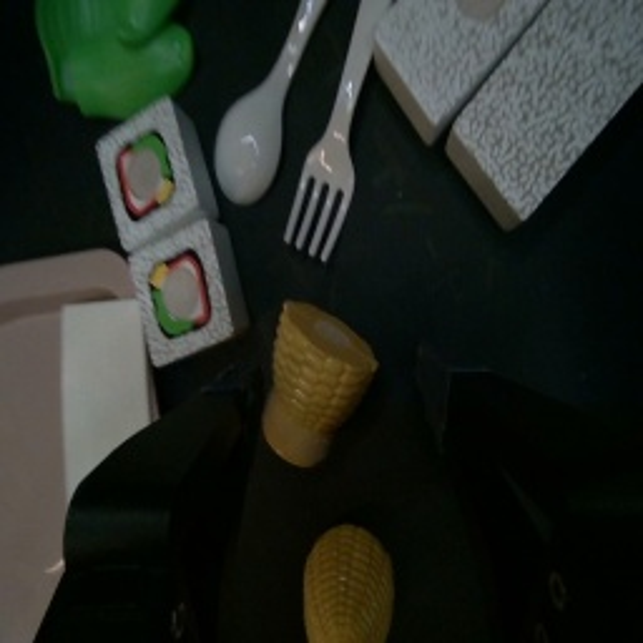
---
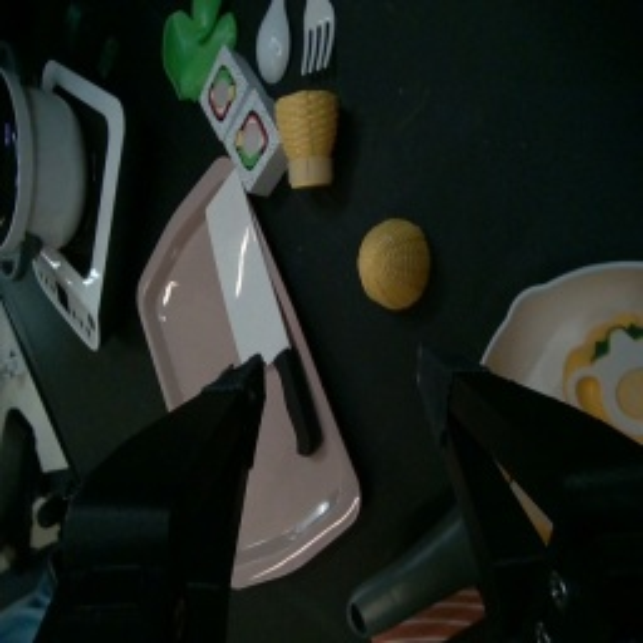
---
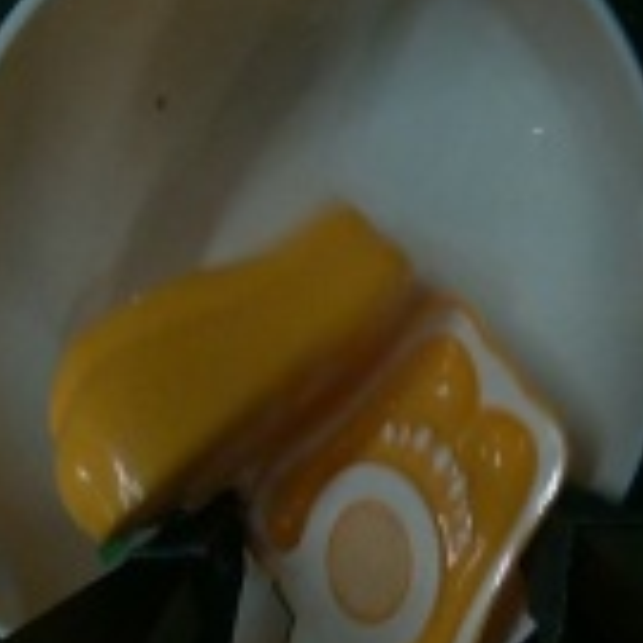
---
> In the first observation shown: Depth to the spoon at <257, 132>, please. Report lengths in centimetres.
14.7 cm
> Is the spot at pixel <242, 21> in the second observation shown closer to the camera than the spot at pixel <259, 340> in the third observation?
No
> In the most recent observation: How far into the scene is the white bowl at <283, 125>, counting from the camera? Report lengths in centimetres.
13.5 cm
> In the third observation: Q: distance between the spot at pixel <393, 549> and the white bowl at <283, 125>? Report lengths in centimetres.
5.9 cm
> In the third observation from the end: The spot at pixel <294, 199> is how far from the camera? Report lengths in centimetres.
15.3 cm
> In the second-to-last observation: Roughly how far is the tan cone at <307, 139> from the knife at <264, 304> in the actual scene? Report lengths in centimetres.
8.9 cm
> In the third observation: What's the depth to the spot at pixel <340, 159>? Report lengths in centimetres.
13.7 cm
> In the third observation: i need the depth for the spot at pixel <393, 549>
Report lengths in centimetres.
12.5 cm
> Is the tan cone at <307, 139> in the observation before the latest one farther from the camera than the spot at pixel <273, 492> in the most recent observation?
Yes
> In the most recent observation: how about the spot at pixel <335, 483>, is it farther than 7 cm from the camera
Yes
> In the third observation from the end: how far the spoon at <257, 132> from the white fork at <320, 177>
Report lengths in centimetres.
2.6 cm
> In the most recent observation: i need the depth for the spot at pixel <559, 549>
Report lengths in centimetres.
11.8 cm
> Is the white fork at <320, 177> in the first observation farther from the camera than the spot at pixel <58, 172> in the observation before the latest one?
No
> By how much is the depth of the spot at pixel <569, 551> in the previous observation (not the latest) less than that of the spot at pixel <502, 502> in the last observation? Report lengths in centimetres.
5.0 cm
